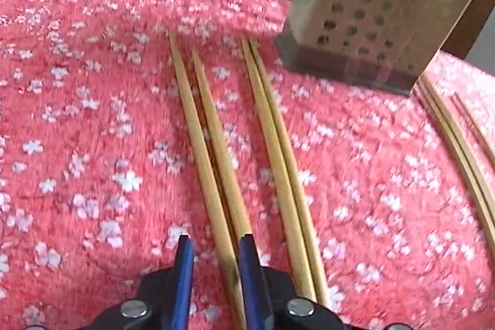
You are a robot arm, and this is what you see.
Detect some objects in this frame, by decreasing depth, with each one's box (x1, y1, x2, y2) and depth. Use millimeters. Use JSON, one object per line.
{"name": "wooden chopstick", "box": [242, 39, 317, 302], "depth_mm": 135}
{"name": "wooden chopstick", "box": [248, 38, 331, 309], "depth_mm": 134}

